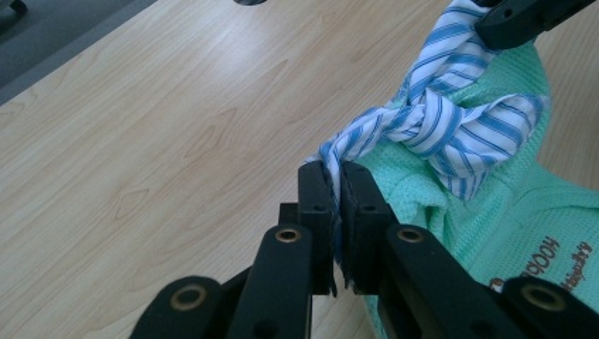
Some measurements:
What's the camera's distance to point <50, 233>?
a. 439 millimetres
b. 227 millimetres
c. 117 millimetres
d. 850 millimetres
b.
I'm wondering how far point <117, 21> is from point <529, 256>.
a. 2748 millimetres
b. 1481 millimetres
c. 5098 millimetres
b.
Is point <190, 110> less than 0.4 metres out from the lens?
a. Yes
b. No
a.
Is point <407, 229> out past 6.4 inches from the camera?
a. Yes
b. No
b.
